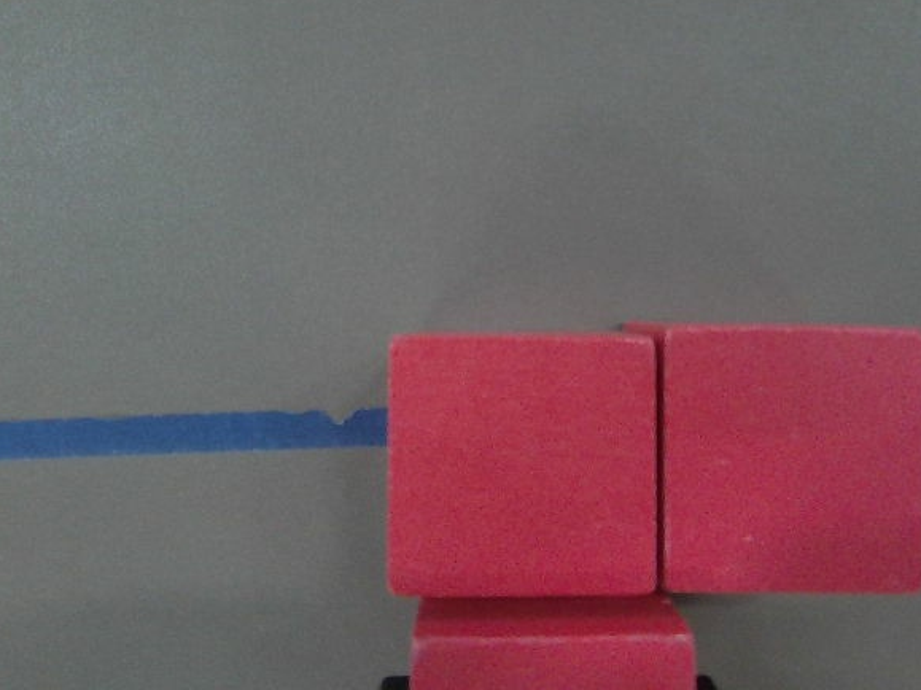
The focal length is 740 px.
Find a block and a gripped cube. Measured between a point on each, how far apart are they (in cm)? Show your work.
Block: at (524, 434), depth ~ 14.0 cm
Gripped cube: at (563, 643), depth ~ 13.2 cm
Difference in the image plane ~ 3.6 cm
Depth difference = 14.0 - 13.2 = 0.8 cm
Distance = sqrt(difference in the image plane**2 + depth difference**2) = sqrt(3.6**2 + 0.8**2) = 3.7 cm
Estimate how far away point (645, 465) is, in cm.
14.0
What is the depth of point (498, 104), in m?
0.190
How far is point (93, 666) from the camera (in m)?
0.188
